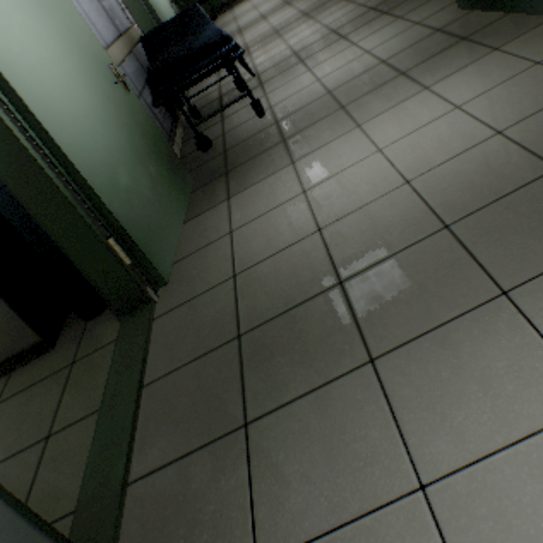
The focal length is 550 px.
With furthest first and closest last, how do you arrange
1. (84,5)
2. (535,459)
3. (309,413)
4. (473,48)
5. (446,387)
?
1. (84,5)
2. (473,48)
3. (309,413)
4. (446,387)
5. (535,459)

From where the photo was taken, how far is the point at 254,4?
11.9m

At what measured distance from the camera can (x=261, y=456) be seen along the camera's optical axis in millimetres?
1866

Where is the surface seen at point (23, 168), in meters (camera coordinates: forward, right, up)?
(2.60, -1.18, 0.50)

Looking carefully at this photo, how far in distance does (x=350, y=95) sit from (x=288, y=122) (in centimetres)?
55

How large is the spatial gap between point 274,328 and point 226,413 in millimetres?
416

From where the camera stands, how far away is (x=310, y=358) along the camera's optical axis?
2088 mm

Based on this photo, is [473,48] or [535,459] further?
[473,48]

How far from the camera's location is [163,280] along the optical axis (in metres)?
3.09

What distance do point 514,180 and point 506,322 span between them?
2.61ft

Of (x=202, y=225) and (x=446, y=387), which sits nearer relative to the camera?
(x=446, y=387)

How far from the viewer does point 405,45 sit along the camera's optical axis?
14.2ft

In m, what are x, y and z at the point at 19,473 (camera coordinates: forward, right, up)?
(2.51, -1.08, -0.85)

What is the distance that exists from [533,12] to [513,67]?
67 centimetres

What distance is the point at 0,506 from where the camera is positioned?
1519 mm

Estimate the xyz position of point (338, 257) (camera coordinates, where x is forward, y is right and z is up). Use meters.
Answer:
(2.50, 0.31, 0.07)

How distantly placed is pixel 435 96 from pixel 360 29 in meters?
2.60

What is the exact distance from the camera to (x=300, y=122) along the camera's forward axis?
164 inches

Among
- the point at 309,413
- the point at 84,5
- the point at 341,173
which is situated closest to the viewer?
the point at 309,413

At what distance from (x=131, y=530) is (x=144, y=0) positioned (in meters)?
7.51

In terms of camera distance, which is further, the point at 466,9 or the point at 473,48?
the point at 466,9

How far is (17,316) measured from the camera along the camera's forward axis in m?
3.11

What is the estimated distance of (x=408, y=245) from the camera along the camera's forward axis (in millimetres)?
2293
